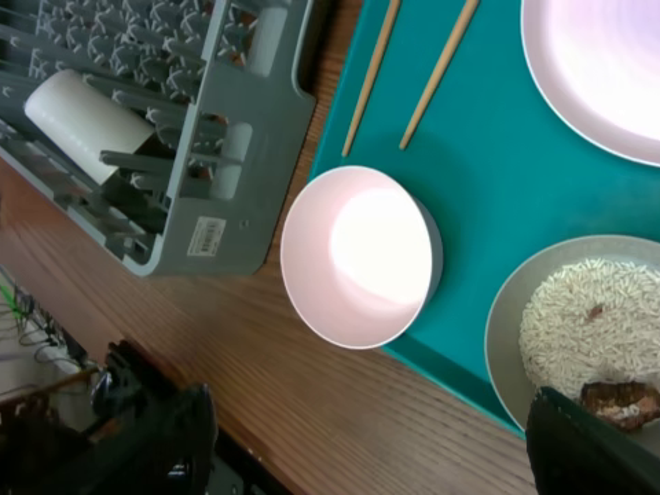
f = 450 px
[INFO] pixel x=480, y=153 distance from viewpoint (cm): 28.7
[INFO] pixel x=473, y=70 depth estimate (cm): 28.8
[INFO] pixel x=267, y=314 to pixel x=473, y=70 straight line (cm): 26.2
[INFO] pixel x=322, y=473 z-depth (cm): 37.5
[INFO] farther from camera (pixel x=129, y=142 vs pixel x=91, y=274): pixel x=91, y=274
